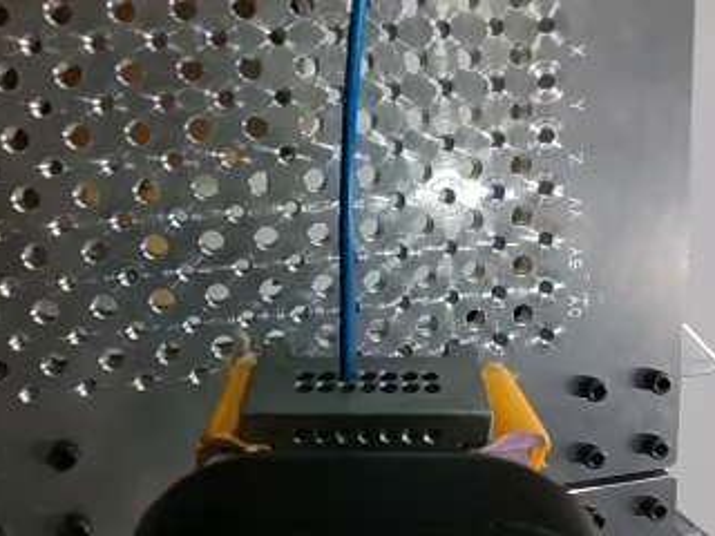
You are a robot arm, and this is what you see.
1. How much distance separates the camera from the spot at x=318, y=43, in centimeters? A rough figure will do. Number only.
24
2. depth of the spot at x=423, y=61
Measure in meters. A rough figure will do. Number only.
0.25
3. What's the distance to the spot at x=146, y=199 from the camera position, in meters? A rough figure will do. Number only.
0.24
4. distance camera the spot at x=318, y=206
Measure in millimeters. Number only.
251
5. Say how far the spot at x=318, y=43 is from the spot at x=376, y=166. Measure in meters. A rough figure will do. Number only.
0.05
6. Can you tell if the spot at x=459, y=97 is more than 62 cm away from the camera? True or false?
False.
